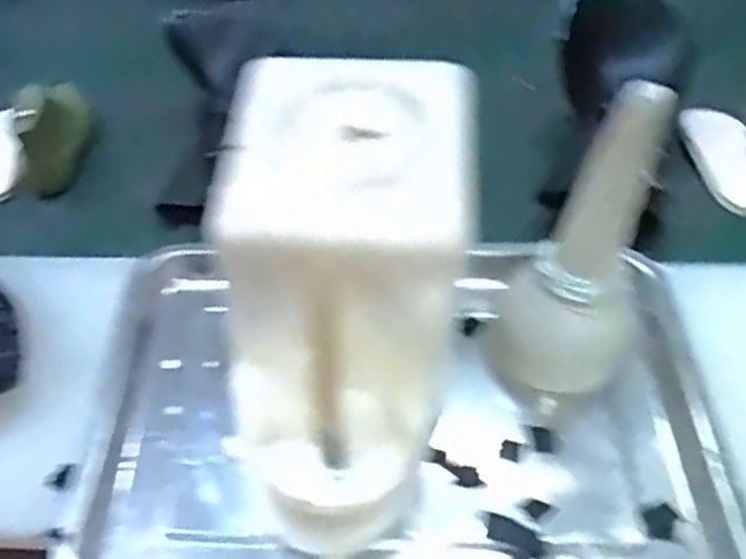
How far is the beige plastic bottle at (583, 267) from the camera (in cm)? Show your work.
Opposite edges: (678, 99), (512, 396)
Physical size ≈ 20.4 cm
Apparent size = √((678 - 512)² + (396 - 99)²) = 340 px
Focal length ≈ 740 px
Depth = focal length × physical size / apparent size = 740 × 20.4 / 340 = 44.4 cm
